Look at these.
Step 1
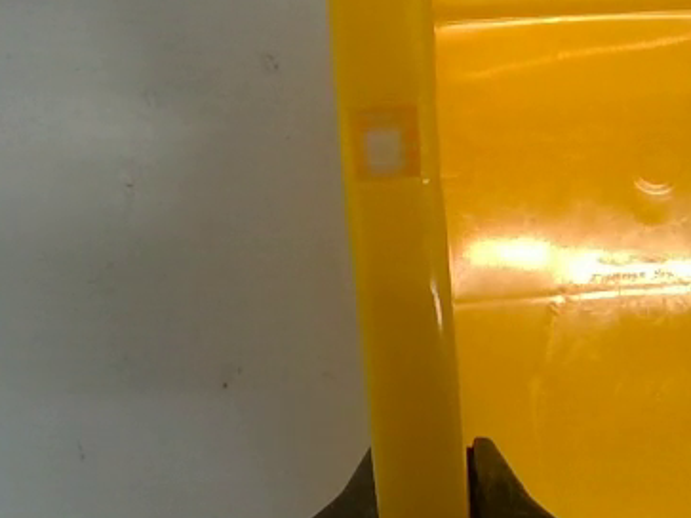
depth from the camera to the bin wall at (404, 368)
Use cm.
About 8 cm.
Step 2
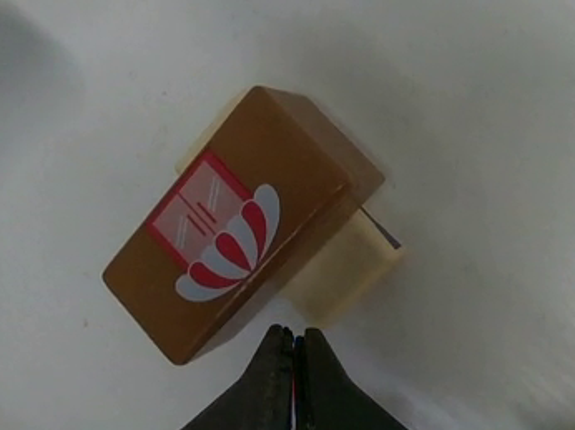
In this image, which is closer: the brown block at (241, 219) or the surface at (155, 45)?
The brown block at (241, 219).
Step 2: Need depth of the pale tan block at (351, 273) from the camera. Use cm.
About 16 cm.
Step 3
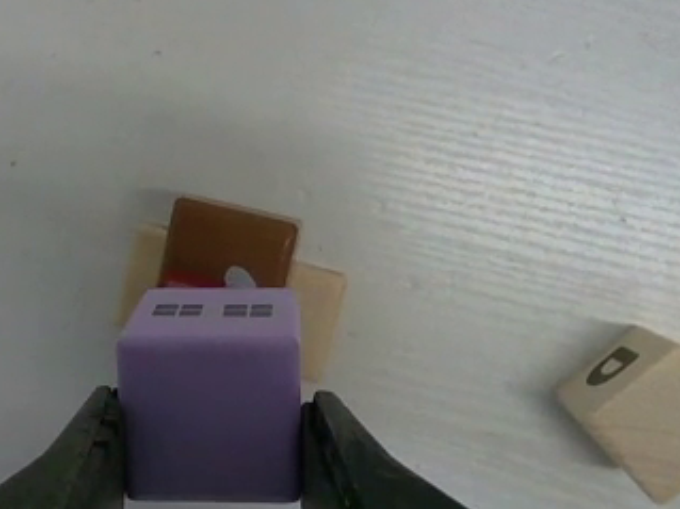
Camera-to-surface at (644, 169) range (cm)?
About 24 cm.
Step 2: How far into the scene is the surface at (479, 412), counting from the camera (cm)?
About 17 cm.
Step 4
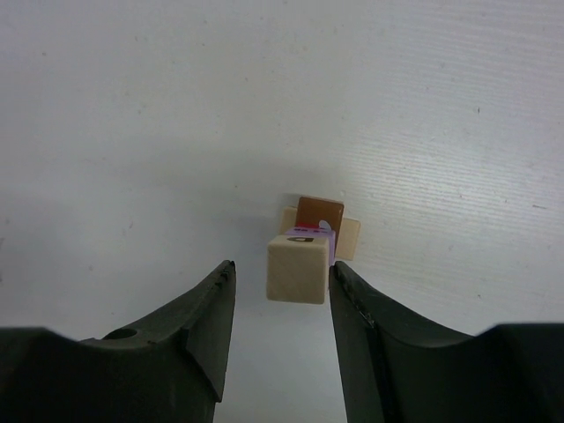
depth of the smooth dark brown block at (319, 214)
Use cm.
About 23 cm.
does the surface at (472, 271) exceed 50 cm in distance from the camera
No.
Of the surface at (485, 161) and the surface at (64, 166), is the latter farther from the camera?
Yes.
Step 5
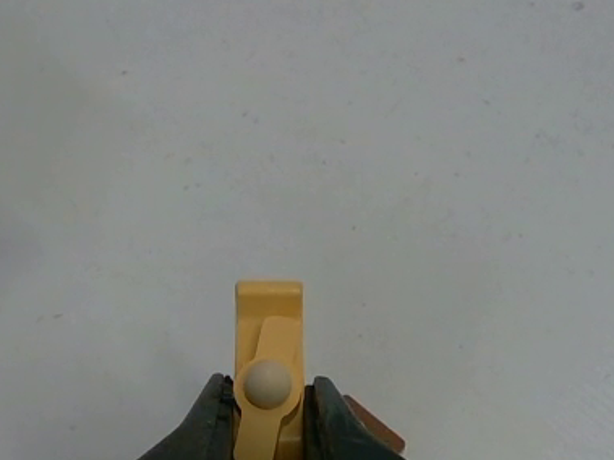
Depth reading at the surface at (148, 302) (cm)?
About 31 cm.
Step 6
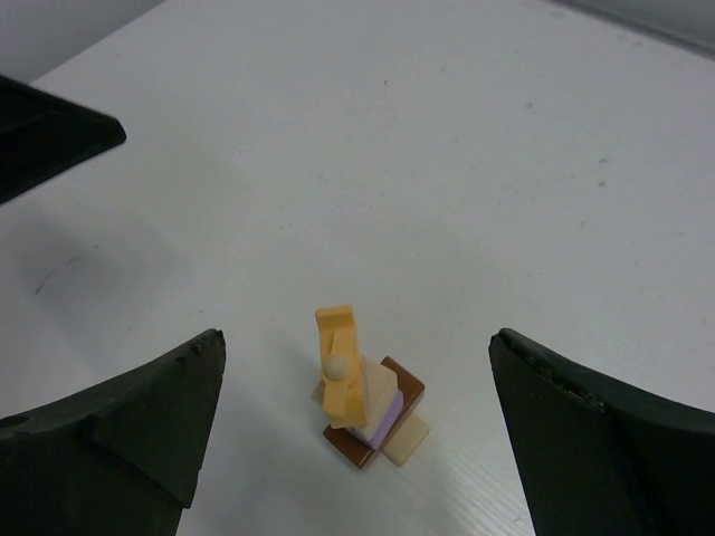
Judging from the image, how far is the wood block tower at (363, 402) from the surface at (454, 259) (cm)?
About 19 cm.
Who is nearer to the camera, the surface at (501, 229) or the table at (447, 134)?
The surface at (501, 229).
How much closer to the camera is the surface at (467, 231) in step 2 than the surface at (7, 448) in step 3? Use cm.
7 cm.
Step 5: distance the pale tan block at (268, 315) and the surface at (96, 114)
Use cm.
About 28 cm.
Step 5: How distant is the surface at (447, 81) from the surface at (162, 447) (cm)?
About 31 cm.
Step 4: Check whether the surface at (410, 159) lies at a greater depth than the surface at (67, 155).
No.
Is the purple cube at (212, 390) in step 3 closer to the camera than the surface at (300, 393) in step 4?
Yes.
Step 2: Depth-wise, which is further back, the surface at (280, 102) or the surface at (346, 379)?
The surface at (280, 102).
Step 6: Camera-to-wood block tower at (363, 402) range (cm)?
About 17 cm.
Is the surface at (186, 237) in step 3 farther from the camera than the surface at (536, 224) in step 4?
No.
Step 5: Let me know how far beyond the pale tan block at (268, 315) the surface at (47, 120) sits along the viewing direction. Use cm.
About 24 cm.
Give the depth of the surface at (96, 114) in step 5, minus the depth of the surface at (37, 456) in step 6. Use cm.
31 cm.
